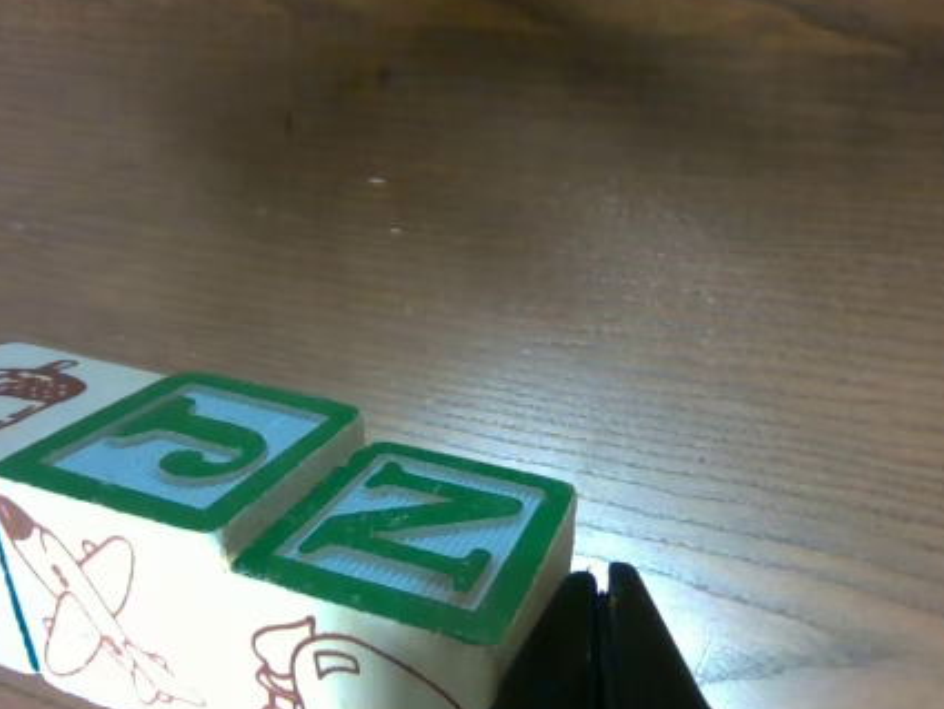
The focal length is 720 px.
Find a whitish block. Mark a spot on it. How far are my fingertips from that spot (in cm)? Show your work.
Where the fingertips would meet: pixel (578, 630), depth ≈ 9.5 cm
Whitish block: pixel (145, 492), depth ≈ 8.9 cm
Ahead = object depth − fingertip depth = 8.9 − 9.5 = -0.6 cm
Right of the fingertips ≈ -5.4 cm
Down from the fingertips ≈ -1.9 cm
Total distance = √(ahead² + right² + down²) = √((-0.6)² + (-5.4)² + (-1.9)²) = 5.8 cm
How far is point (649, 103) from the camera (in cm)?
22.3
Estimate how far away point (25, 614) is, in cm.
9.4
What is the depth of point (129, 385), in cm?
11.3
